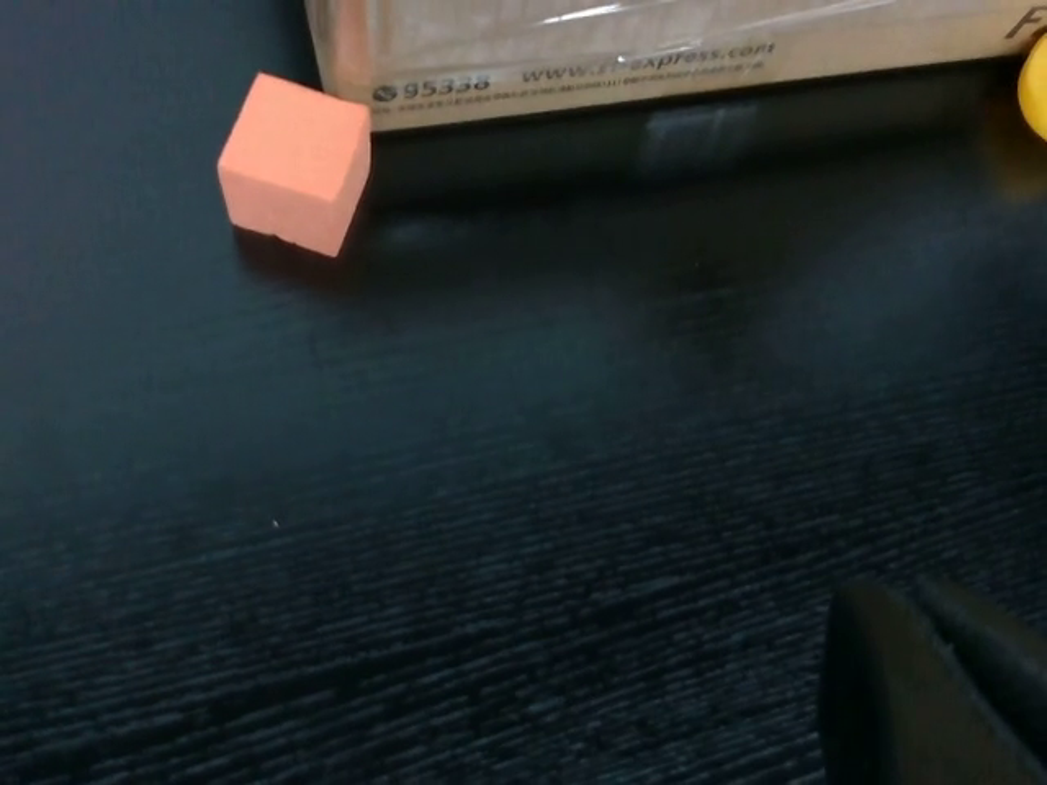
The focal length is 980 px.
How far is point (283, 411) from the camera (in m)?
0.314
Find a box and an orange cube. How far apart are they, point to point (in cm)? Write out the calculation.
Box: pixel (431, 61), depth ≈ 32.3 cm
Orange cube: pixel (296, 156), depth ≈ 31.6 cm
Gap across the image ≈ 5.3 cm
Depth gap = 32.3 − 31.6 = 0.7 cm
Total distance = √(gap across the image² + depth gap²) = √(5.3² + 0.7²) = 5.3 cm
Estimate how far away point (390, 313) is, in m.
0.332
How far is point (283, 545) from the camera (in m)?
0.298
